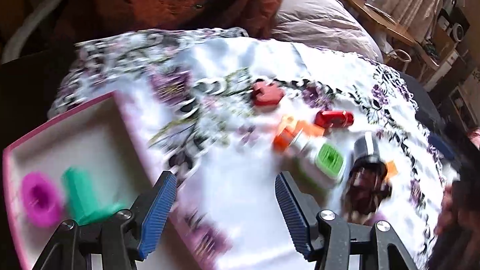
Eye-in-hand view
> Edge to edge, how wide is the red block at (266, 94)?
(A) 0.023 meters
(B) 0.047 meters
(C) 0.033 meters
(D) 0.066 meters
(C)
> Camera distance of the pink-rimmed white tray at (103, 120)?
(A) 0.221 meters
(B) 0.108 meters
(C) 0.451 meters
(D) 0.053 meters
(A)
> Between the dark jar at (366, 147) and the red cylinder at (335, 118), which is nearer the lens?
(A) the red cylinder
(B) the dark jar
(B)
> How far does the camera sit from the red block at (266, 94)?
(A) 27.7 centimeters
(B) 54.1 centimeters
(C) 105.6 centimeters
(A)
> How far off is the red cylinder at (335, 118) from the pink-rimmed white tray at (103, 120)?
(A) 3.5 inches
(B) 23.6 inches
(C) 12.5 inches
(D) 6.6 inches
(C)
